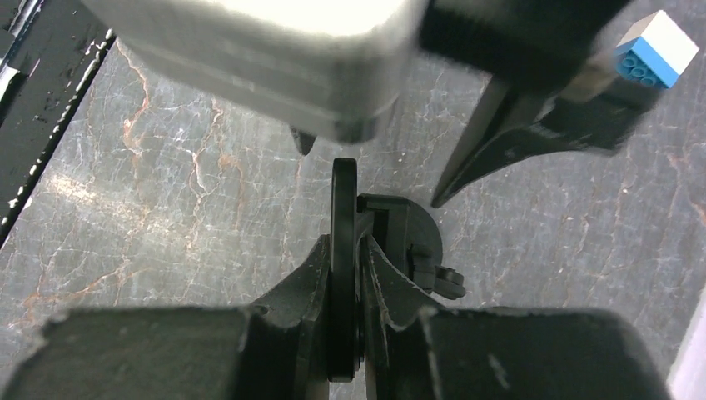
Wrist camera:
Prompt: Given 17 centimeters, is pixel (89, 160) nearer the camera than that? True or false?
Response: False

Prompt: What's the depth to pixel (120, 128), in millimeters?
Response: It's 329 millimeters away.

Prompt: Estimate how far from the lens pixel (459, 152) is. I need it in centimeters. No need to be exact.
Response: Approximately 17 centimeters.

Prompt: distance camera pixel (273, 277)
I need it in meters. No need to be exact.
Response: Estimated at 0.35 meters.

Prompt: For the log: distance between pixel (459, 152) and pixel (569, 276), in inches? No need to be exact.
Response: Approximately 13 inches.

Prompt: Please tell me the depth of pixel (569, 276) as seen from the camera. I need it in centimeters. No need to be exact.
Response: Looks like 40 centimeters.

